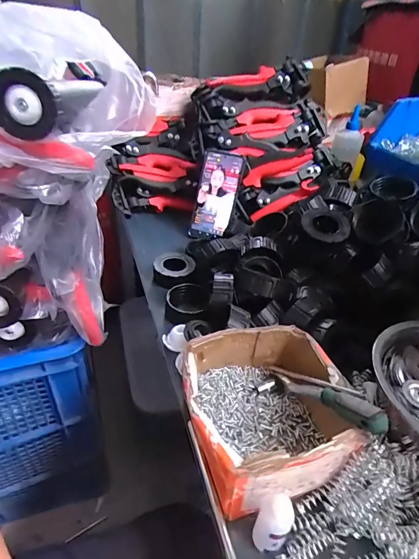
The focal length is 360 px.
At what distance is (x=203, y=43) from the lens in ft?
4.768

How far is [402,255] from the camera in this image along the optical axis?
498mm

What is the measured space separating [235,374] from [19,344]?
328 millimetres

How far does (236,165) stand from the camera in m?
0.668

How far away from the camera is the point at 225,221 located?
684mm

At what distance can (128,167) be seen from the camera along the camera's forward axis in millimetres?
738

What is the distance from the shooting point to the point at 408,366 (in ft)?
1.369

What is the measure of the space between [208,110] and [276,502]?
694 millimetres

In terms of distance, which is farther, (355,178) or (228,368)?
(355,178)

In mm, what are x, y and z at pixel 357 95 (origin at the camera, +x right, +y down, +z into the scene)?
(385, -478, 945)

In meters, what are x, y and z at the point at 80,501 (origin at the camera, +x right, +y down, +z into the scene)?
(-0.295, 0.507, 0.831)

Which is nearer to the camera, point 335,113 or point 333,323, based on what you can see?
point 333,323

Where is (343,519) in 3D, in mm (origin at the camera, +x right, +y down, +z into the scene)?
(115, 205, 310)

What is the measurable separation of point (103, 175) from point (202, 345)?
46.7 cm

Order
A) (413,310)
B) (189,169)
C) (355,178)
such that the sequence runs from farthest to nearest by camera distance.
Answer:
(355,178)
(189,169)
(413,310)

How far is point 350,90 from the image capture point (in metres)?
0.926

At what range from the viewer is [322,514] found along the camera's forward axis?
0.318 metres

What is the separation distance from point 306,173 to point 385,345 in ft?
1.443

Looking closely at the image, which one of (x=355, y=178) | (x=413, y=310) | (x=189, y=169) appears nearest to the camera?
(x=413, y=310)

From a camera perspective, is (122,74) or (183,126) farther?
(183,126)

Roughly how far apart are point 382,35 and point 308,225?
903 mm

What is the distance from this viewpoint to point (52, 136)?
0.410 m

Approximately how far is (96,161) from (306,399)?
367mm
